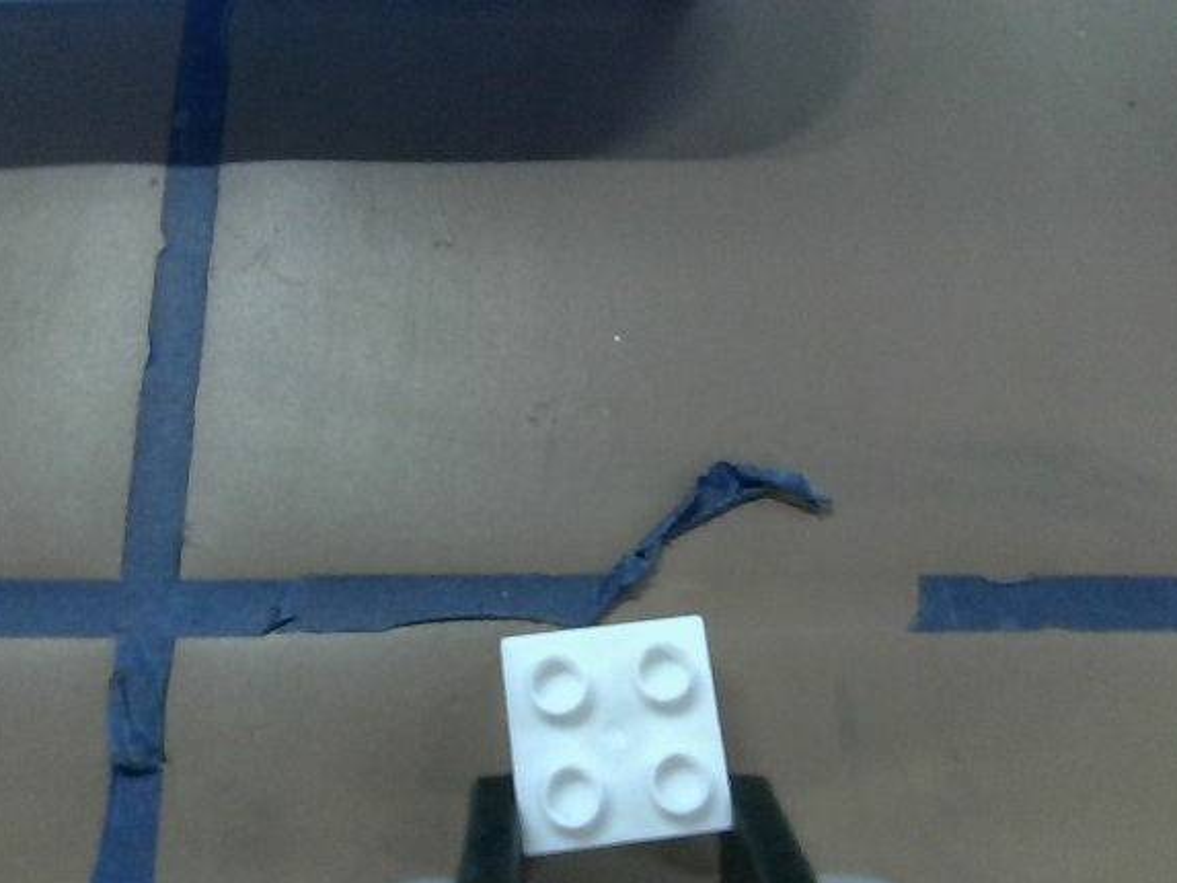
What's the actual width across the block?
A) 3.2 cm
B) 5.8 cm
A

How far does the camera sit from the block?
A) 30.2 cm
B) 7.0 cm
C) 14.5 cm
C

